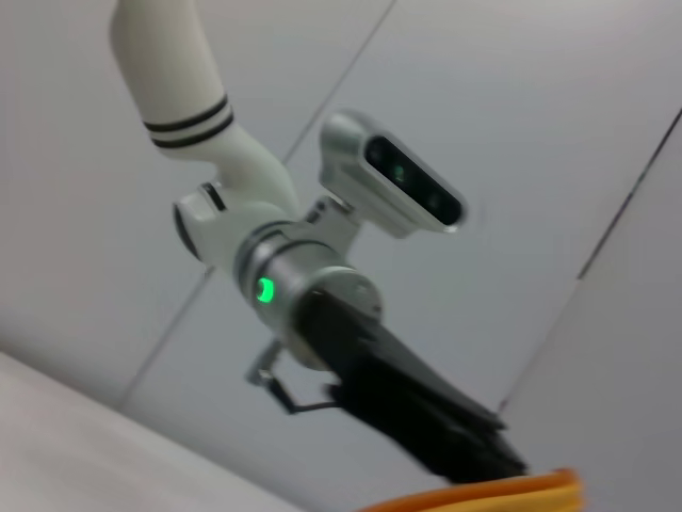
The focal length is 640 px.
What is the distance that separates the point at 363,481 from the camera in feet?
2.774

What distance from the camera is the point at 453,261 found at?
835 millimetres

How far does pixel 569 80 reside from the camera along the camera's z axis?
0.836 metres

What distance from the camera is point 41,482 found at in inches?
19.49

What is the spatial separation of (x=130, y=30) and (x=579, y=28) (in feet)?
2.135

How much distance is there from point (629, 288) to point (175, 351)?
57.5cm

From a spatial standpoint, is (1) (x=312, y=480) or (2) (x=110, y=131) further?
(1) (x=312, y=480)

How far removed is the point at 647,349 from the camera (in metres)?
0.844

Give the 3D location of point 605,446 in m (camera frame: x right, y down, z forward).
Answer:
(0.334, 0.245, 0.845)

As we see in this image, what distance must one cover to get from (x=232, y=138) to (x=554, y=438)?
2.072 ft

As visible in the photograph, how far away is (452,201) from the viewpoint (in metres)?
0.348

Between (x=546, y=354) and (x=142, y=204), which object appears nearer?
(x=142, y=204)

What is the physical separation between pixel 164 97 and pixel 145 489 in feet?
1.272

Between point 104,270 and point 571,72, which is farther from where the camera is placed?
point 571,72

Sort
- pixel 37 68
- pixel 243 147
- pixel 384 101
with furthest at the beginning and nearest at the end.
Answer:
1. pixel 384 101
2. pixel 37 68
3. pixel 243 147

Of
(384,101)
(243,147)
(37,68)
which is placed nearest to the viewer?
(243,147)

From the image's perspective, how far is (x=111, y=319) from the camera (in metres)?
0.718

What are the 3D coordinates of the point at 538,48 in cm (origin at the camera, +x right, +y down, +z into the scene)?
(23.9, -26.2, 81.7)

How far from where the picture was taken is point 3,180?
2.172 feet

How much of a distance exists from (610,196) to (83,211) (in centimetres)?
66.4

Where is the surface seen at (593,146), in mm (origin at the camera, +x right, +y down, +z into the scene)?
(324, -147, 861)

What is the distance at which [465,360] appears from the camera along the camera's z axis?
2.829ft

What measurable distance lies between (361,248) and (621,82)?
1.353 feet
